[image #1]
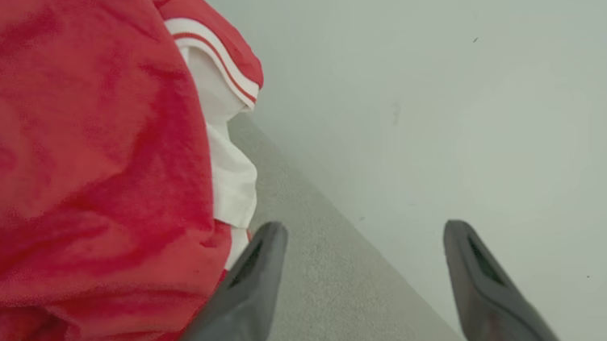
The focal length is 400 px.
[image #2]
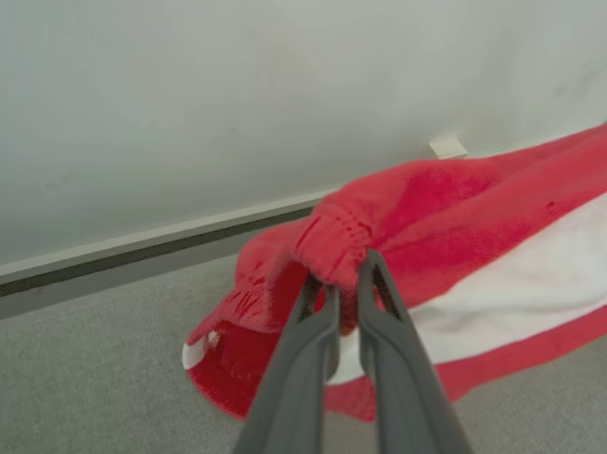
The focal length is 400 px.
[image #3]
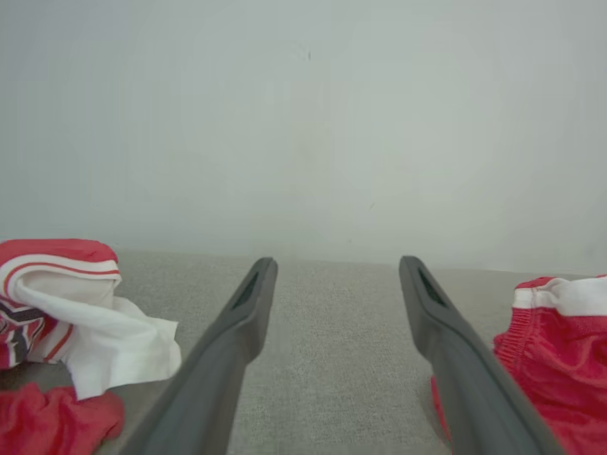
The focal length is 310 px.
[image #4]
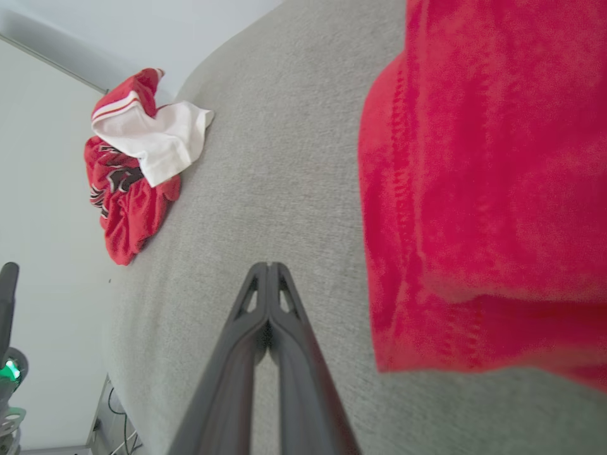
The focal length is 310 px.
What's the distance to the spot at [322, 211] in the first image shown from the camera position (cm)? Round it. About 41 centimeters.
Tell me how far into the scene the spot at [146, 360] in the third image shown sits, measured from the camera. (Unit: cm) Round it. The depth is 18 centimeters.
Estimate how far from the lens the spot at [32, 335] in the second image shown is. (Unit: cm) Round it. About 22 centimeters from the camera.
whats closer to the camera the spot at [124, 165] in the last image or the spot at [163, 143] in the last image The closer one is the spot at [163, 143] in the last image.
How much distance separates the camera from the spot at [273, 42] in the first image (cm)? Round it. Approximately 63 centimeters.
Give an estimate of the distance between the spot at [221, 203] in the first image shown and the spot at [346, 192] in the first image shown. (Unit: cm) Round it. Approximately 54 centimeters.
